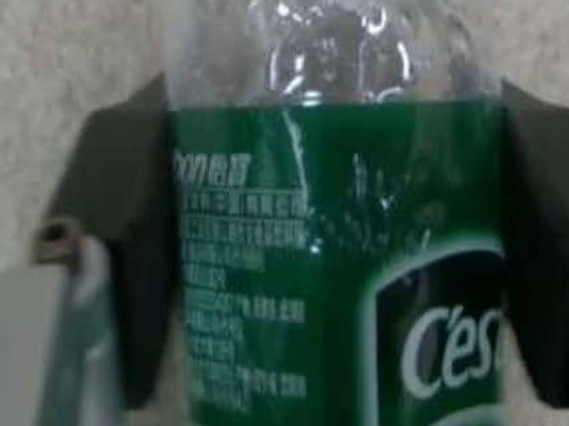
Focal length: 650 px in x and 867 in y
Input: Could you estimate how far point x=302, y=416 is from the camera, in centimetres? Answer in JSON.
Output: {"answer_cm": 9.5}
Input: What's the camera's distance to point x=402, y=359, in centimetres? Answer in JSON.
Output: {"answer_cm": 9.5}
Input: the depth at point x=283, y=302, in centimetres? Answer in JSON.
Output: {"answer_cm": 9.4}
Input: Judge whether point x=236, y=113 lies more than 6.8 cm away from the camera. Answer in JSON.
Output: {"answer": true}
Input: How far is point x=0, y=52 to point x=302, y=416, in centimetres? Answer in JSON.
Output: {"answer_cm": 8.7}
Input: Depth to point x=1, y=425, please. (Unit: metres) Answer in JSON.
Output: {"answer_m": 0.065}
